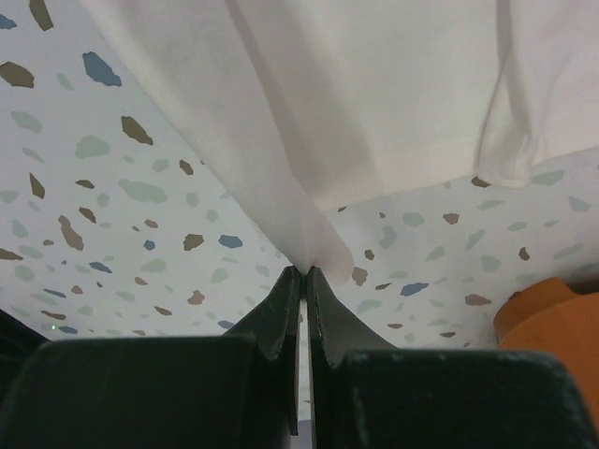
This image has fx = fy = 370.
Out of pixel x=561, y=290 and pixel x=164, y=146, which one is the farther away?
Answer: Between pixel x=561, y=290 and pixel x=164, y=146, the object deeper in the scene is pixel x=561, y=290.
i need the depth for pixel x=572, y=82
(Unit: millimetres)
Answer: Along the camera's viewing axis, pixel x=572, y=82 is 172 mm out.
Measure pixel x=164, y=146 to pixel x=561, y=290, straight line. (Unit: millimetres)
Answer: The 3D distance between pixel x=164, y=146 and pixel x=561, y=290 comes to 276 mm.
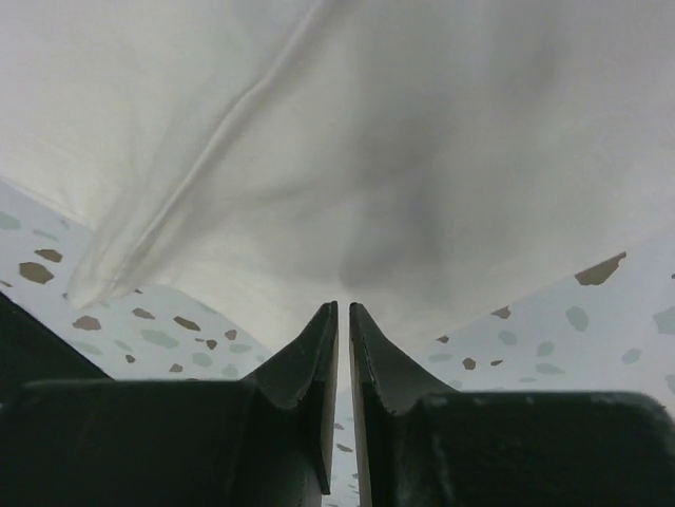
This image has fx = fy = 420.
Out of pixel x=311, y=36 and pixel x=5, y=151, which one is the farther away?
Answer: Between pixel x=311, y=36 and pixel x=5, y=151, the object deeper in the scene is pixel x=5, y=151.
i need the depth for pixel x=5, y=282
(Unit: millimetres)
Answer: Along the camera's viewing axis, pixel x=5, y=282 is 207 mm out.
Measure pixel x=391, y=48 to pixel x=311, y=36, straight line. (Unit: millimetres)
Answer: The 3D distance between pixel x=391, y=48 and pixel x=311, y=36 comes to 20 mm.
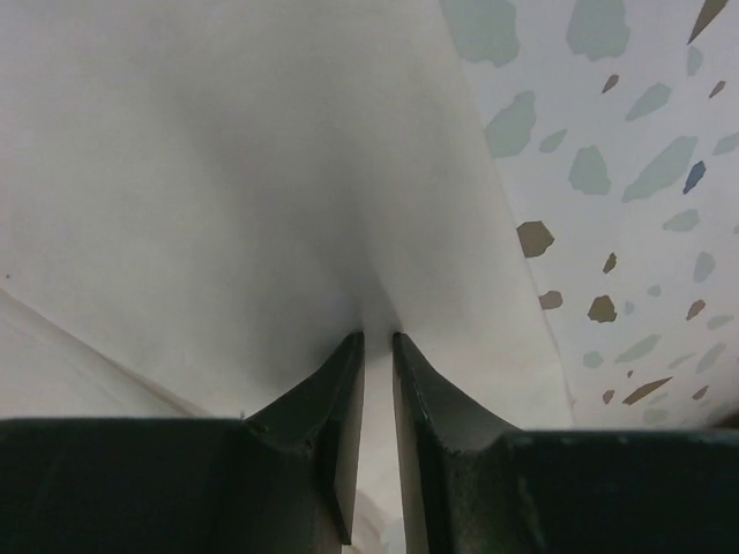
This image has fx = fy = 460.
Out of pixel x=513, y=182 and pixel x=493, y=35, which one is the farther away?
Answer: Between pixel x=513, y=182 and pixel x=493, y=35, the object deeper in the scene is pixel x=513, y=182.
i need the depth for pixel x=598, y=357
(Unit: millimetres)
Answer: Along the camera's viewing axis, pixel x=598, y=357 is 196 mm out.
Measure pixel x=493, y=35 to pixel x=513, y=182, straight line. (Unit: millimetres)
Answer: The 3D distance between pixel x=493, y=35 and pixel x=513, y=182 comes to 40 mm.
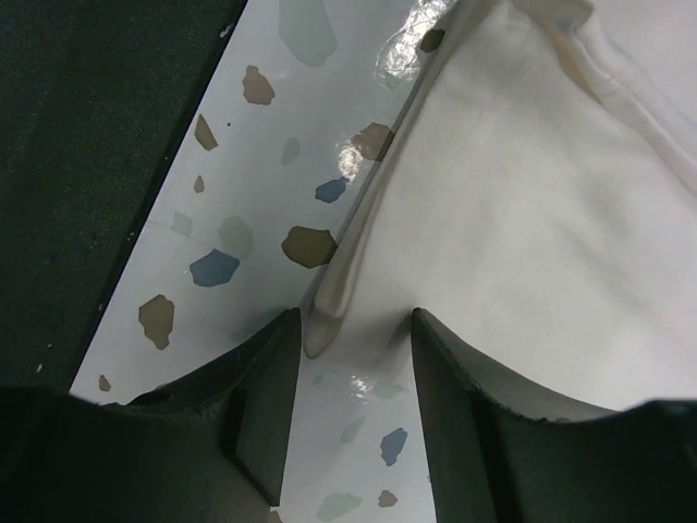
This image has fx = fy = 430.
Out of pixel x=645, y=246 and pixel x=310, y=33, which one is the farther away?
Answer: Between pixel x=645, y=246 and pixel x=310, y=33, the object deeper in the scene is pixel x=645, y=246.
i need the depth for pixel x=159, y=340
(Unit: millimetres)
Answer: Along the camera's viewing axis, pixel x=159, y=340 is 144 mm out.
Measure pixel x=154, y=348 to pixel x=310, y=33, straight line. (Unit: millimetres)
Answer: The 3D distance between pixel x=154, y=348 and pixel x=310, y=33 comes to 112 mm.
